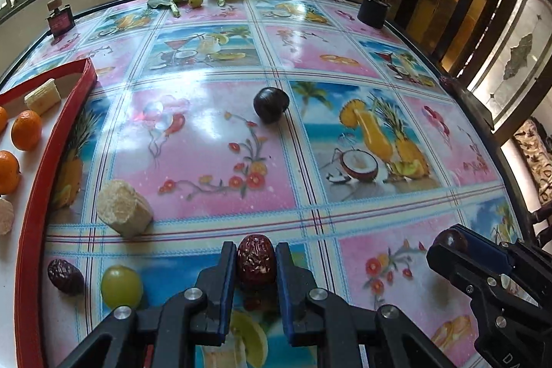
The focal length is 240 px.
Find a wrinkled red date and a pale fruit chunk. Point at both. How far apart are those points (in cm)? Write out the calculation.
Wrinkled red date: pixel (255, 251), depth: about 11.1 cm
Pale fruit chunk: pixel (124, 209), depth: about 11.1 cm
Offset across the image: about 7.1 cm
Depth offset = 11.1 - 11.1 = 0.0 cm
Total distance = sqrt(offset across the image^2 + depth offset^2) = sqrt(7.1^2 + 0.0^2) = 7.1 cm
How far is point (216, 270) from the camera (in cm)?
9.5
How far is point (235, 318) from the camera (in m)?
0.111
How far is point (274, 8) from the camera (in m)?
0.319
